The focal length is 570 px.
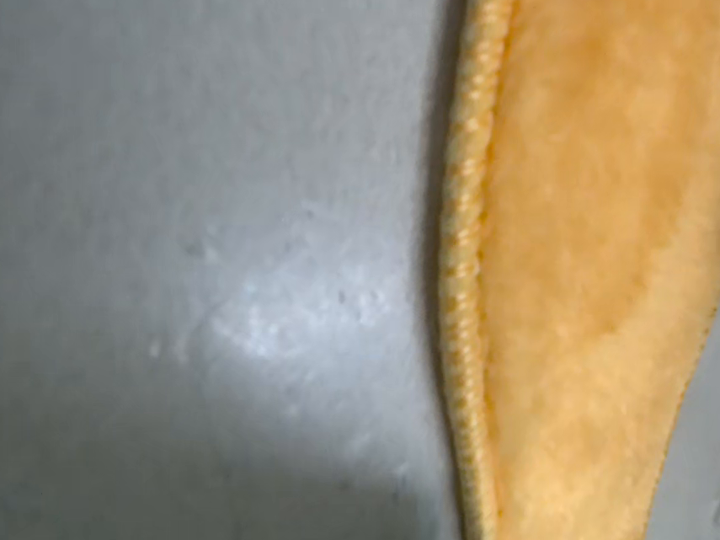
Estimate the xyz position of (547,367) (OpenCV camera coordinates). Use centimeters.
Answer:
(3.3, 1.6, 9.5)

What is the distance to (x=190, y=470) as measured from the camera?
0.074m

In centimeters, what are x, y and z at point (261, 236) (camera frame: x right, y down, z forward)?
(-1.1, -0.4, 6.7)

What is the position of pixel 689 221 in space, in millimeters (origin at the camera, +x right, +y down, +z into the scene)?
(66, -9, 103)

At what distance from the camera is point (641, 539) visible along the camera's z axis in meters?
0.137

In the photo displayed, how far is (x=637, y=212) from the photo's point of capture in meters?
0.092

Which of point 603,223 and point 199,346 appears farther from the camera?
point 603,223

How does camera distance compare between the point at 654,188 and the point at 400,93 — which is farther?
the point at 654,188

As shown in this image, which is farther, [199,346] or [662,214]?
[662,214]

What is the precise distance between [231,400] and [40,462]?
0.019 m

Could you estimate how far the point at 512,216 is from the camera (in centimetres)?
8.1

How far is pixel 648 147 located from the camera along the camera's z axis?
8.8 cm

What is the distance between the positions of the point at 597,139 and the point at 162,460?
7.1 centimetres

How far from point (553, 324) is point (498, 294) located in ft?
0.046

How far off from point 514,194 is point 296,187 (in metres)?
0.032

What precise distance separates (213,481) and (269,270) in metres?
0.026

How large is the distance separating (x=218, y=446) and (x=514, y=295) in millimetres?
46

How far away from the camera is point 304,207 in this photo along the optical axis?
0.225 feet

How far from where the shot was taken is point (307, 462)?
0.082 m

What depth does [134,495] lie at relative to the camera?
0.071 metres

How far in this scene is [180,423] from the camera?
71mm
